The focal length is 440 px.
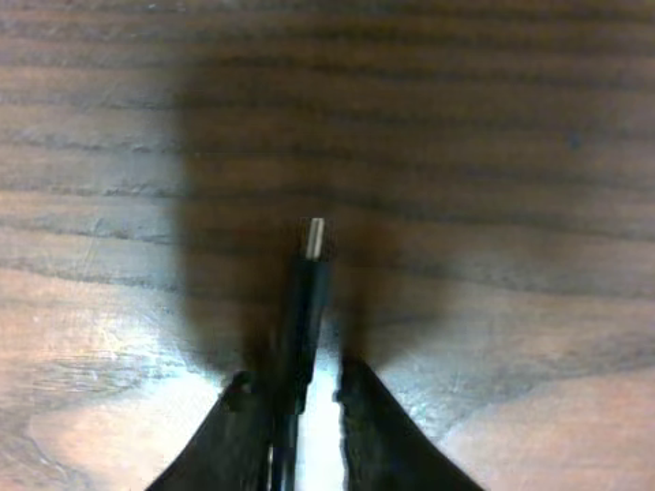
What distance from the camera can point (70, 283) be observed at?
0.09 metres

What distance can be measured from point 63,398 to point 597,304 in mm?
117

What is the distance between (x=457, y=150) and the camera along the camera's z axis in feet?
0.26

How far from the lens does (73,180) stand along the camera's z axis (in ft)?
0.26

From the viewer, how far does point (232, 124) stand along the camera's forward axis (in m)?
0.08

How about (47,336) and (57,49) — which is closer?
(57,49)

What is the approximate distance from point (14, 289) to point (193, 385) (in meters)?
0.04

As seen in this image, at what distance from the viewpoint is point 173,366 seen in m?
0.10

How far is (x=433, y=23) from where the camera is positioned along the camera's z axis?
0.234ft

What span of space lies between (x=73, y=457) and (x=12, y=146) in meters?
0.08

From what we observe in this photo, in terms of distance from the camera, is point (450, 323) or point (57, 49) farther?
point (450, 323)

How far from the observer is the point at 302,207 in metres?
0.08

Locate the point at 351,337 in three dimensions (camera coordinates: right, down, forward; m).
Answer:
(0.005, 0.019, 0.092)

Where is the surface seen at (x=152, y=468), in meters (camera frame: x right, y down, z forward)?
(-0.044, 0.056, 0.106)

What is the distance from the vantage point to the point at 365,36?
72 millimetres

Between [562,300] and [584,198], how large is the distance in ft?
0.07

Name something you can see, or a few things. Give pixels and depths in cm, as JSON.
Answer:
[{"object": "charger", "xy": [309, 278], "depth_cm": 8.7}]
